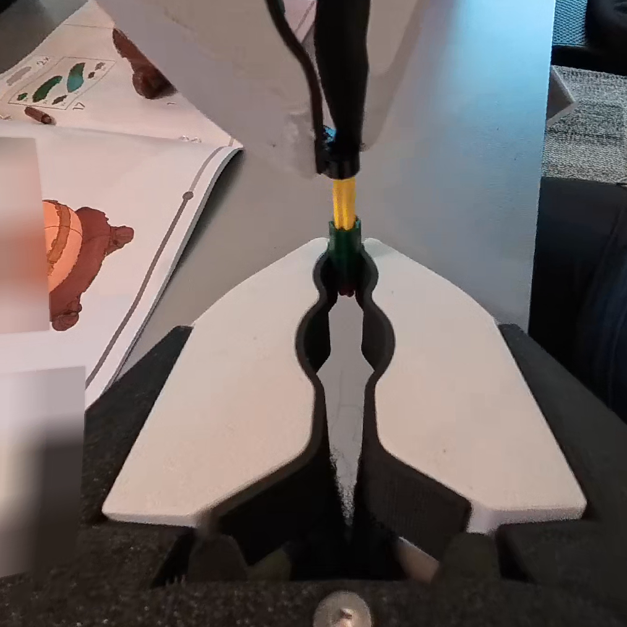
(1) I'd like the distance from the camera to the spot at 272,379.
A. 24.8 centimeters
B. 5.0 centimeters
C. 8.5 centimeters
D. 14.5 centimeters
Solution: C
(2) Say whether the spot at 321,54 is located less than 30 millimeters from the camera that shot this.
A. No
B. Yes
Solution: A
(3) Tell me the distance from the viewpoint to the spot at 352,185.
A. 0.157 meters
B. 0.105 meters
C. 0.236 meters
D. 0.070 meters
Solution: B
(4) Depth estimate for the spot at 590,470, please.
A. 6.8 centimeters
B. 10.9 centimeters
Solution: A
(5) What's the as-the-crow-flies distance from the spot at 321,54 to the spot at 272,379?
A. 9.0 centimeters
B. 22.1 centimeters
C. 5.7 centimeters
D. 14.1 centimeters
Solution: C
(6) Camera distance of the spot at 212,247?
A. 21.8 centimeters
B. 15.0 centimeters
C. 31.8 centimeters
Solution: A
